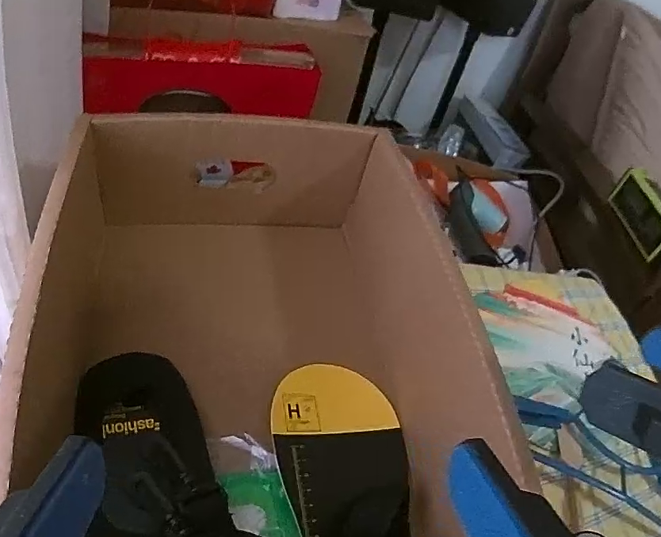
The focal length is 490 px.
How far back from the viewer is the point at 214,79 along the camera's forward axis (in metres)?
0.545

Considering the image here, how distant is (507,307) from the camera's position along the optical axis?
17.83 inches

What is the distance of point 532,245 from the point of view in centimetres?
87.8

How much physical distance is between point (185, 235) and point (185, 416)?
17.3cm

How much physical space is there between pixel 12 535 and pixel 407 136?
106.0 centimetres

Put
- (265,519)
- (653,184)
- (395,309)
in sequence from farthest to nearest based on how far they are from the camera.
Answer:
1. (653,184)
2. (395,309)
3. (265,519)

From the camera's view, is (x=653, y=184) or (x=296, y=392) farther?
(x=653, y=184)

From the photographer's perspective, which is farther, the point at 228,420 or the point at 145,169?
the point at 145,169

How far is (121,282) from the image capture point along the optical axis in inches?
13.76

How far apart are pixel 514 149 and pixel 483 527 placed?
1.023m

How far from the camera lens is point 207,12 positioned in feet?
1.883

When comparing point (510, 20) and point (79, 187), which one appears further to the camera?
point (510, 20)

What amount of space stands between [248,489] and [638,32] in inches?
44.28

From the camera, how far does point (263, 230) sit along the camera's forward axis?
427 millimetres

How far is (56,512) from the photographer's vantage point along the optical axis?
0.073 m

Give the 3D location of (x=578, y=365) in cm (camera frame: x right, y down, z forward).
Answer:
(24.4, 8.8, 42.6)

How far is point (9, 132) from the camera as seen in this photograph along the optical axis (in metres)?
0.258

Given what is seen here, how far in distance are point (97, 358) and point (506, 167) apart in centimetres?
92.3

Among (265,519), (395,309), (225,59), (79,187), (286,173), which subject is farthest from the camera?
(225,59)

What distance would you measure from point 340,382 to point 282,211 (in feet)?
0.540

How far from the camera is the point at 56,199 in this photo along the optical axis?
250 mm

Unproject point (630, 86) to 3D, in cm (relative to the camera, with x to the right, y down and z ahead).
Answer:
(65.4, -40.1, 86.3)

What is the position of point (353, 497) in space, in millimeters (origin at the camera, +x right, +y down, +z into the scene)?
(17, 138, 274)
